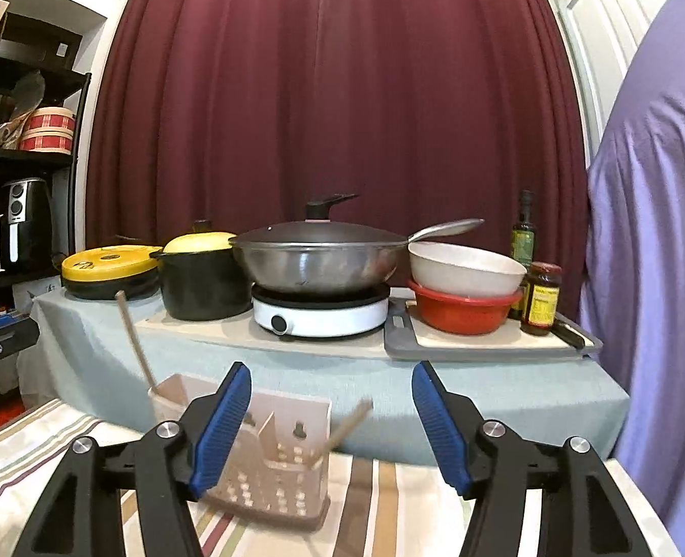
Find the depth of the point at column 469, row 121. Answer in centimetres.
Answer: 78.3 centimetres
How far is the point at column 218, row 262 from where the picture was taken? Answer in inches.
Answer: 22.9 inches
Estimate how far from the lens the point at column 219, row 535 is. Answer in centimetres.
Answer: 23.0 centimetres
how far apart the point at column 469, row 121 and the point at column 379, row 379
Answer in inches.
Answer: 30.3 inches
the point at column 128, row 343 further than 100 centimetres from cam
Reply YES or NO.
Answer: NO
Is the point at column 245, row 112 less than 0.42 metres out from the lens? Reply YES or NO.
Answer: NO
